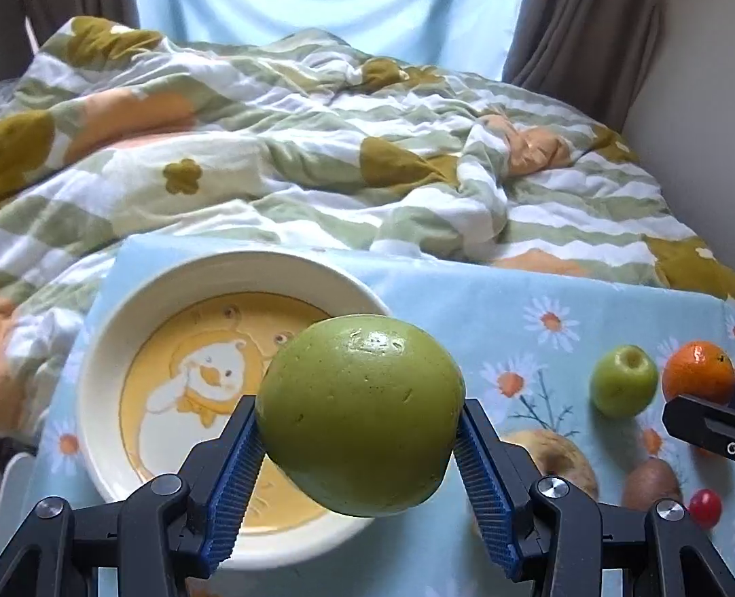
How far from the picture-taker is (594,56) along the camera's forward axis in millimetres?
1098

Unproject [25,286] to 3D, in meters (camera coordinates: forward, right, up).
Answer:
(0.479, -0.519, 0.017)

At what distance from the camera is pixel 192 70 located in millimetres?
668

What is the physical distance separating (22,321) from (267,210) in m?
0.412

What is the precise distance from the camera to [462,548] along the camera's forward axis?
204mm

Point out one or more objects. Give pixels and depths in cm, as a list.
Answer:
- orange (699, 371): 13.5 cm
- green apple (361, 413): 8.8 cm
- bowl (113, 352): 22.5 cm

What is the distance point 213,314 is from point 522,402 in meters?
0.220

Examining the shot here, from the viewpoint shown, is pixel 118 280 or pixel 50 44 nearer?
pixel 118 280

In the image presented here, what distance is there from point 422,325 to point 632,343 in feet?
0.647

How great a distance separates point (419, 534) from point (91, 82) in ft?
3.275

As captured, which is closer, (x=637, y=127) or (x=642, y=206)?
(x=642, y=206)

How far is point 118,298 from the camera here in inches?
10.87

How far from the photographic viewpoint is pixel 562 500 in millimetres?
68

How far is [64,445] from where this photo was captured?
0.658 feet

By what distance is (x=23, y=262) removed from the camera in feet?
1.583

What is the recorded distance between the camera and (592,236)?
2.253ft

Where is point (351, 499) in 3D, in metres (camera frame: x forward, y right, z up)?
(0.090, -0.004, -0.047)

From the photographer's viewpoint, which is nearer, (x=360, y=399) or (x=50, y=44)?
(x=360, y=399)
